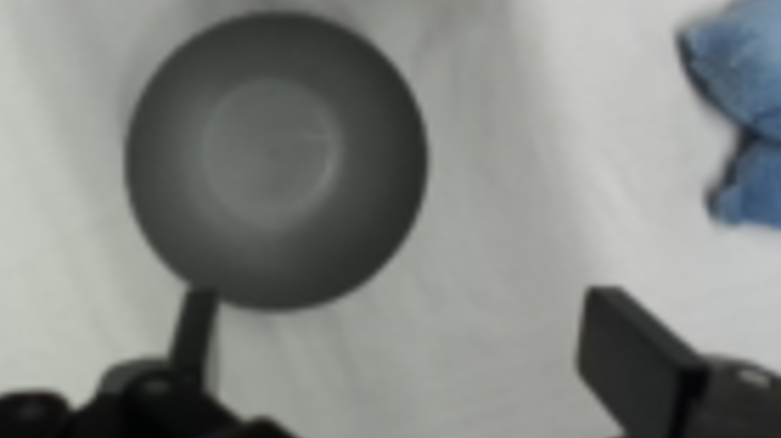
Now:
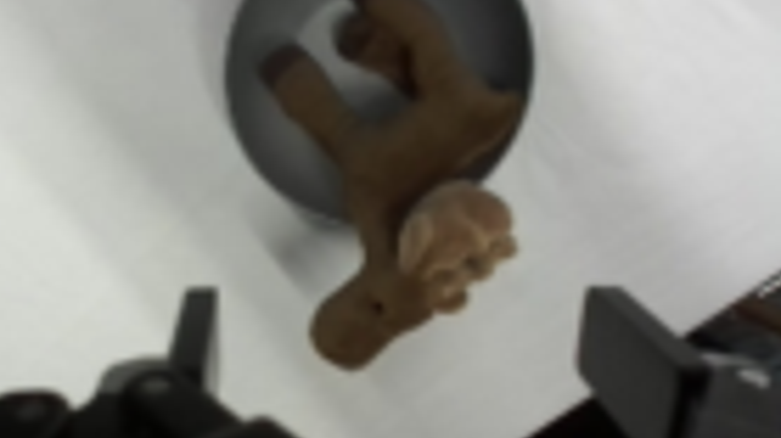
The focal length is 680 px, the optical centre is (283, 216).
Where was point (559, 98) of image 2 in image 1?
[446, 230]
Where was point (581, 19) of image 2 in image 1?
[484, 165]
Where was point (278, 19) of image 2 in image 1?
[201, 82]
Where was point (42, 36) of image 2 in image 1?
out of view
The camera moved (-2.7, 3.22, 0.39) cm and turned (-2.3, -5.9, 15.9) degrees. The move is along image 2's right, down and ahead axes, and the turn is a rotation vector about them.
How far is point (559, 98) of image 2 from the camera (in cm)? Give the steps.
Match in image 1: (446, 230)
Lens distortion: small
Corrected for the turn = (446, 230) rotated by (2.3, 5.9, -15.9) degrees = (515, 147)
Disparity in y = 147 - 98 = 49 px
Pixels from centre = 147 - 216 = -69 px
Depth = (focal length × move down - pixels from centre × move ahead) / disparity = (680 × 3.22 - (-69) × 0.39) / 49 = (2189.6 - (-26.91)) / 49 = 2216.51 / 49 = 45.2 cm
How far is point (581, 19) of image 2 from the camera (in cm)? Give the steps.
Match in image 1: (484, 165)
Lens distortion: small
Corrected for the turn = (484, 165) rotated by (2.3, 5.9, -15.9) degrees = (536, 70)
Disparity in y = 70 - 19 = 51 px
Pixels from centre = 70 - 216 = -146 px
Depth = (focal length × move down - pixels from centre × move ahead) / disparity = (680 × 3.22 - (-146) × 0.39) / 51 = (2189.6 - (-56.94)) / 51 = 2246.54 / 51 = 44.0 cm
